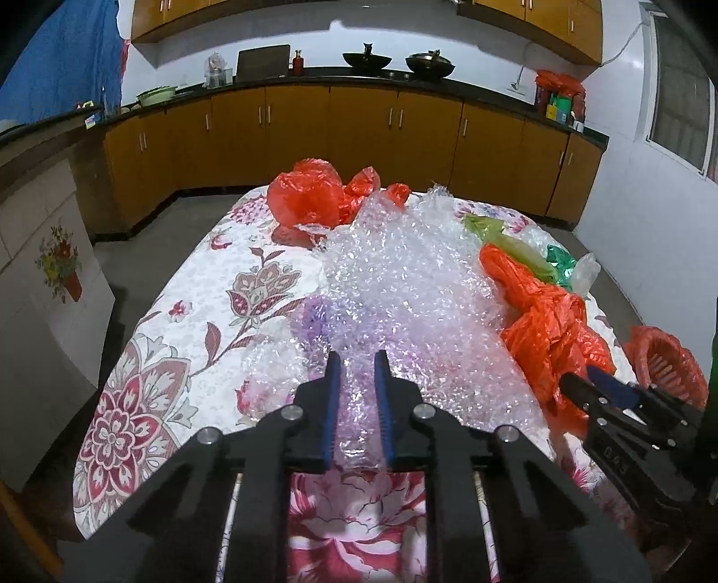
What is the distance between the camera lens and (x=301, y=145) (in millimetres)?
1424

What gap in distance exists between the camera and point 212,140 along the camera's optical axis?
137.0 centimetres

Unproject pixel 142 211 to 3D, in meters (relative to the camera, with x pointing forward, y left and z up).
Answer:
(1.273, 1.330, 0.510)

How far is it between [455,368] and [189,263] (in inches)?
12.08

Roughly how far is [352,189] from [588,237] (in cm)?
211.7

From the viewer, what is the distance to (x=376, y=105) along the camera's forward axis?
1258mm

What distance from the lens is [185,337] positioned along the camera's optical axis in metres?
0.208

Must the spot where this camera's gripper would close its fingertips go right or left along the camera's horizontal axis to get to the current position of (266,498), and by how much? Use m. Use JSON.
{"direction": "left", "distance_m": 0.020}

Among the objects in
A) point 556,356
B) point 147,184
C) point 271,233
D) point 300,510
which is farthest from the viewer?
point 147,184

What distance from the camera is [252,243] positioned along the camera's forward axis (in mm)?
322

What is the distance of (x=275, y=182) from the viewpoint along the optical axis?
0.931ft

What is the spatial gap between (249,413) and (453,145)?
65.57 inches

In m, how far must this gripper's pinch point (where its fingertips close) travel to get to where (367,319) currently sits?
0.036

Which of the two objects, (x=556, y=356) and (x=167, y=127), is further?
(x=167, y=127)

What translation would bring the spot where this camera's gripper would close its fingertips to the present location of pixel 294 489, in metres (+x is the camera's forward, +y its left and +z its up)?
(0.001, 0.038, -0.083)

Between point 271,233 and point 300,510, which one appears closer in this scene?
point 300,510

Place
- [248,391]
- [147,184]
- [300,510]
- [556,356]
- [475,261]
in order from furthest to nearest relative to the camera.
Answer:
[147,184] > [475,261] > [248,391] > [556,356] > [300,510]

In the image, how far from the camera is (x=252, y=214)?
38.1 centimetres

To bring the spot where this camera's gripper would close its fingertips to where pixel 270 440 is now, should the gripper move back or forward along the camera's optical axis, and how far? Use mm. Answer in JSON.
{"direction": "back", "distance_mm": 67}

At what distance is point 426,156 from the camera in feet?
4.730

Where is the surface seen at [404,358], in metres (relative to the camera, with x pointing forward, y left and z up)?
(0.148, -0.026, -0.036)

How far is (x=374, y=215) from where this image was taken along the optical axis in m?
0.204

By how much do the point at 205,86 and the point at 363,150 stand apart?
1.411 metres

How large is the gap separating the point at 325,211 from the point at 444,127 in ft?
4.712

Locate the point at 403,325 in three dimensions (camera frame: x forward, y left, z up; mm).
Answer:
(160, -27, -19)

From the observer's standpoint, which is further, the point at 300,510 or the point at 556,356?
the point at 556,356

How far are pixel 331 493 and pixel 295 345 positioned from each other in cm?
11.8
